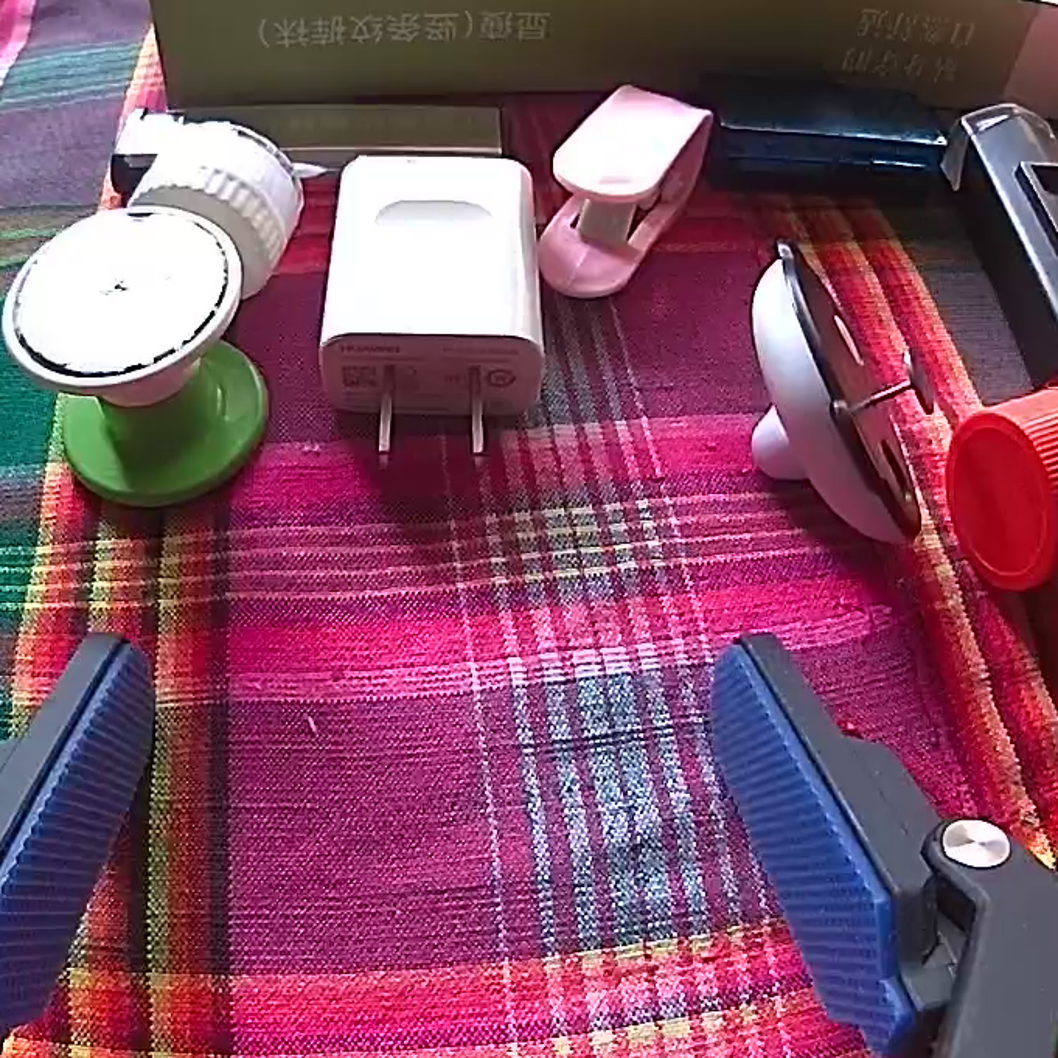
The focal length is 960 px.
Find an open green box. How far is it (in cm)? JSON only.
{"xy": [633, 31], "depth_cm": 18.9}
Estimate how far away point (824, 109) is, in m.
0.18
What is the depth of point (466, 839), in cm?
11.0
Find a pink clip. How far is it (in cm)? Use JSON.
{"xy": [625, 187], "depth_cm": 14.8}
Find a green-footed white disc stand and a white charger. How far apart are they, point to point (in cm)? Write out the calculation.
Green-footed white disc stand: at (135, 342), depth ≈ 12.0 cm
White charger: at (431, 280), depth ≈ 14.2 cm
Difference in the image plane ≈ 4.0 cm
Depth difference = 14.2 - 12.0 = 2.2 cm
Distance = sqrt(difference in the image plane^2 + depth difference^2) = sqrt(4.0^2 + 2.2^2) = 4.6 cm
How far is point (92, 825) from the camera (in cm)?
9.1
